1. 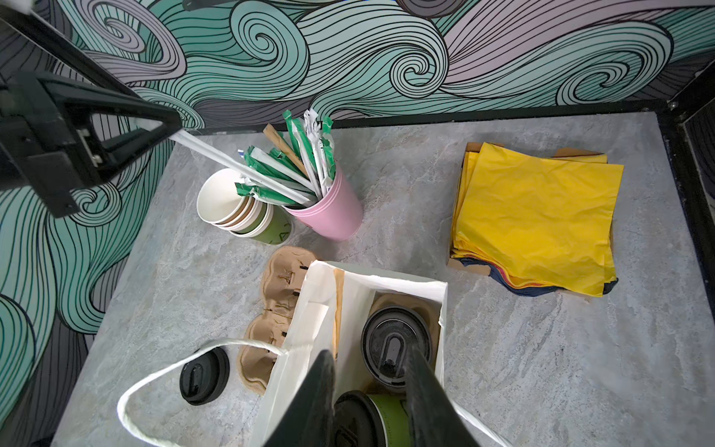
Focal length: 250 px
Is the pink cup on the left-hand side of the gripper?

Yes

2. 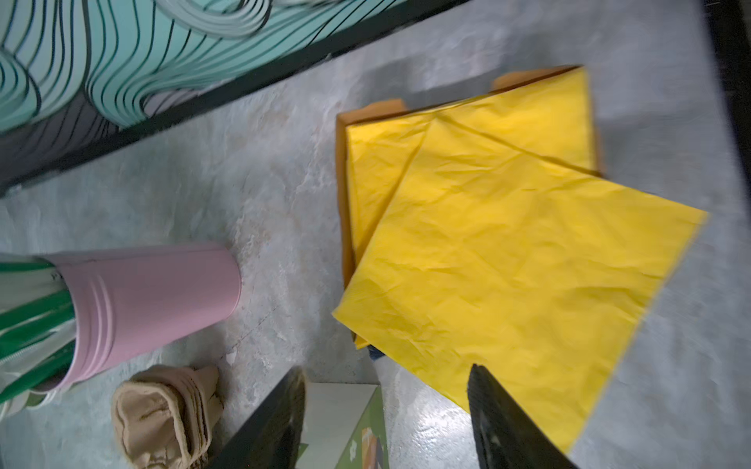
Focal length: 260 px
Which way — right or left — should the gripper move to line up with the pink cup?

left

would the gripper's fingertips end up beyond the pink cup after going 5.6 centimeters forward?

No

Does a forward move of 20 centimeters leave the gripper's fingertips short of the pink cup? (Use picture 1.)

Yes

